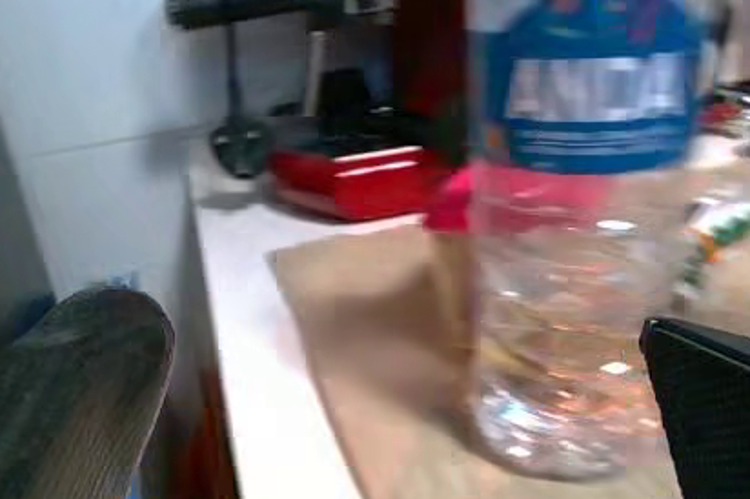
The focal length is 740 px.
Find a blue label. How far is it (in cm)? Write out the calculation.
Position in the image: (592, 75)
Opposite edges: (485, 78), (696, 78)
Span in the image = 696 − 485 = 211 px
Actual span ≈ 5.0 cm
Distance = focal length × actual span ÷ span in the image = 740 × 5.0 ÷ 211 = 17.5 cm
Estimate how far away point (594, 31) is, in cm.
17.2
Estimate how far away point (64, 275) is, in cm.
66.3
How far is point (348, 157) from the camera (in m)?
0.493
